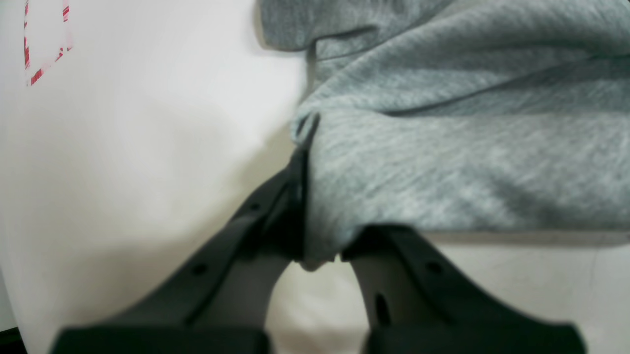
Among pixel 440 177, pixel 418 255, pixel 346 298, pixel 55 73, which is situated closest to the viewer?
pixel 418 255

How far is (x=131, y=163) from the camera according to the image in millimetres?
221

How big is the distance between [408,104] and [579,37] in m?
0.063

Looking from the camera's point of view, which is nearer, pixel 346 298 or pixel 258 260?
pixel 258 260

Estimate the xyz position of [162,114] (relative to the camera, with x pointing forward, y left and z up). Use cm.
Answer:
(20.7, 12.3, 5.1)

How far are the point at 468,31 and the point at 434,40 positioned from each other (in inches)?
0.49

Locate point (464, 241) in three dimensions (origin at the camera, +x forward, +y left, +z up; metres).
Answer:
(0.130, -0.070, -0.030)

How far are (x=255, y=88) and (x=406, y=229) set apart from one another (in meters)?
0.139

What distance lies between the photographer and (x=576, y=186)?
0.299 ft

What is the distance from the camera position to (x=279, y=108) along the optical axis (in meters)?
0.168

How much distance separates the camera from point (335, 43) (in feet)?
0.453

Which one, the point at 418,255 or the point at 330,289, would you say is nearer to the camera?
the point at 418,255

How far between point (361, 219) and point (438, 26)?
8.7 centimetres

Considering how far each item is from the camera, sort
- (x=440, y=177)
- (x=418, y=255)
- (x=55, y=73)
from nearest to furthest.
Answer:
(x=418, y=255), (x=440, y=177), (x=55, y=73)

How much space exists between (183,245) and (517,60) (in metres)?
0.227

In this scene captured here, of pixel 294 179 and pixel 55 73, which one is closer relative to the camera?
pixel 294 179

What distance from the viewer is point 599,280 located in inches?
4.35

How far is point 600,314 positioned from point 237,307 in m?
0.148

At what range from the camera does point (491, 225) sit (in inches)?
3.94

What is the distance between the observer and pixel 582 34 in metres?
0.095

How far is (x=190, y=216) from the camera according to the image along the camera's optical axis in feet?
0.647

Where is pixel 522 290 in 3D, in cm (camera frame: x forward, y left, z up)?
(12.1, -9.2, -5.1)

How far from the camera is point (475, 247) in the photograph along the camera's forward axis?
12.8 cm
